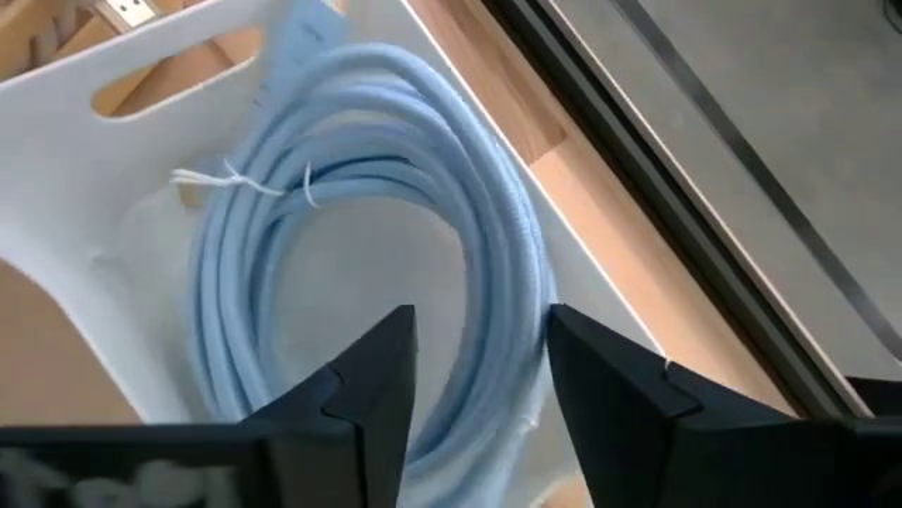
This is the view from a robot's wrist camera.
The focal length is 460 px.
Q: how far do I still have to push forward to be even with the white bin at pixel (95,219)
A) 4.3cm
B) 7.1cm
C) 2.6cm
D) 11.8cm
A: B
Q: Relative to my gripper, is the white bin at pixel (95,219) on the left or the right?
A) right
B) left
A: B
